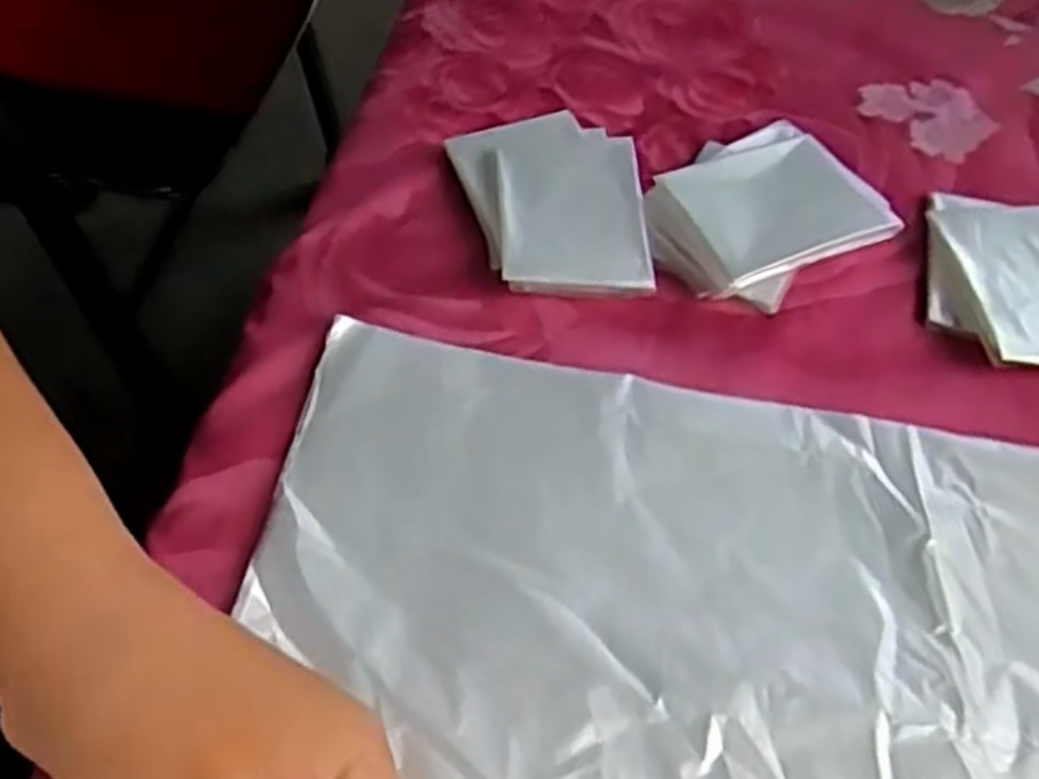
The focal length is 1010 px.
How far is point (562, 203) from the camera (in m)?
0.444
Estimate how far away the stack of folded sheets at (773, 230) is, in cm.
44.0
